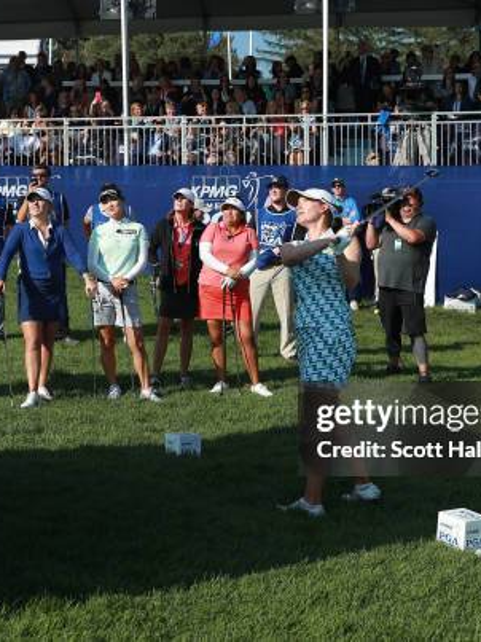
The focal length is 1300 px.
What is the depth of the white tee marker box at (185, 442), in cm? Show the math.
Edge pixels: (163, 443), (202, 444)
True size ≈ 27.2 cm
Size in the image = √((202 − 163)² + (444 − 443)²) = 39 px
Depth = focal length × true size ÷ size in the image = 1300 × 27.2 ÷ 39 = 906.7 cm
